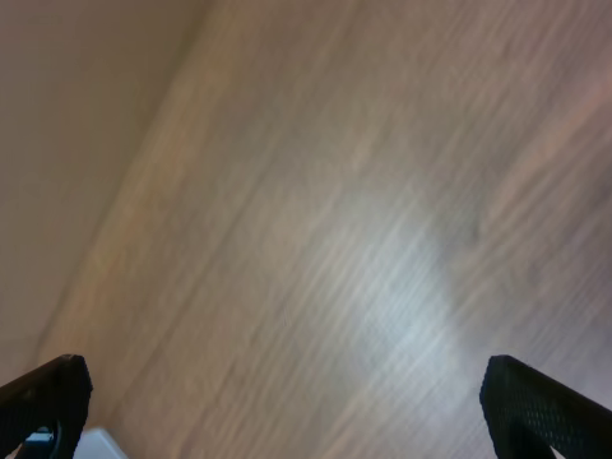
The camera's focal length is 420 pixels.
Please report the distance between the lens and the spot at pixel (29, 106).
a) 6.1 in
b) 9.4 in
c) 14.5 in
c
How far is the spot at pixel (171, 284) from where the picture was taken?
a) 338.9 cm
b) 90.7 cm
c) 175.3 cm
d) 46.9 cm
d
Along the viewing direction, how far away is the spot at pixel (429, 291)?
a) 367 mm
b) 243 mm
a
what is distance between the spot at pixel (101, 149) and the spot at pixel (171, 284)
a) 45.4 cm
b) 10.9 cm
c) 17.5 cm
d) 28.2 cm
c
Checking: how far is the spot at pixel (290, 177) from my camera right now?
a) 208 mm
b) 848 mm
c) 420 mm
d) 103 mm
c
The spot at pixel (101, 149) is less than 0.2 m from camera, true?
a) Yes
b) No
b
